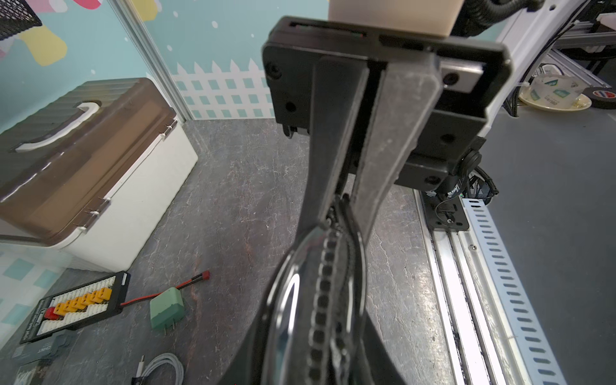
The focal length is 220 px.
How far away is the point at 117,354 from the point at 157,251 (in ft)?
0.53

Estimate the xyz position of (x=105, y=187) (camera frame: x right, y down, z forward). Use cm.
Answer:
(-35.0, 0.1, 36.7)

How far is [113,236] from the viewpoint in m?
0.38

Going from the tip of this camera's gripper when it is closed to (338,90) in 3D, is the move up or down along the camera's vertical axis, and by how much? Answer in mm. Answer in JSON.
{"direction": "up", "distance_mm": 84}

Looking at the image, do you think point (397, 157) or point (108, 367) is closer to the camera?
point (397, 157)

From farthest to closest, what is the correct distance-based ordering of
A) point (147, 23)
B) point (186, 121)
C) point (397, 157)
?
point (186, 121), point (147, 23), point (397, 157)

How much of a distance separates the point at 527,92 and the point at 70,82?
44.23 inches

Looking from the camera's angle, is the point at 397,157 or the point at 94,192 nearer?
the point at 397,157

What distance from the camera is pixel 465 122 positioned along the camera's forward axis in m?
0.09

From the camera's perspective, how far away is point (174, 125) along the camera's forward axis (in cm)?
49.2

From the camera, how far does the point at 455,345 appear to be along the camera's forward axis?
0.30m

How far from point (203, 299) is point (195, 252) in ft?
0.31

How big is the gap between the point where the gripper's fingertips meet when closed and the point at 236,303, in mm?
323

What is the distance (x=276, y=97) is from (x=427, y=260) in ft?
1.24

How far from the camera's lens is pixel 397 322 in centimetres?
32.1

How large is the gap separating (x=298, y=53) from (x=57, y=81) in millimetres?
663

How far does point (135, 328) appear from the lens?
1.163 feet

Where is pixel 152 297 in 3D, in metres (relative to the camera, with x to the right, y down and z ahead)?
(-0.280, 0.183, 0.381)

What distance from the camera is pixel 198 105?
2.501 ft

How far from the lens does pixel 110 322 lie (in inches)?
14.34

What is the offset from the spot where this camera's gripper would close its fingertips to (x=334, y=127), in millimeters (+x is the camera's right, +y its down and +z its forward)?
(9, -71, -16)

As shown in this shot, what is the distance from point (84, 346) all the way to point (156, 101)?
431 mm

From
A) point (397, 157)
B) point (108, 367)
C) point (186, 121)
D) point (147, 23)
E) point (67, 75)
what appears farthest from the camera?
point (186, 121)

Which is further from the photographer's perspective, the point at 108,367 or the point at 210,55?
the point at 210,55

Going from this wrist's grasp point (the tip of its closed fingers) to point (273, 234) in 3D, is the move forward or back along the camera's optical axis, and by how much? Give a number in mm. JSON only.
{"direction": "forward", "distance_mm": 340}

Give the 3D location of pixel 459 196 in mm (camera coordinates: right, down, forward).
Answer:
(293, 18, 425)

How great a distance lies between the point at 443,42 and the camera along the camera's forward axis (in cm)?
8.1
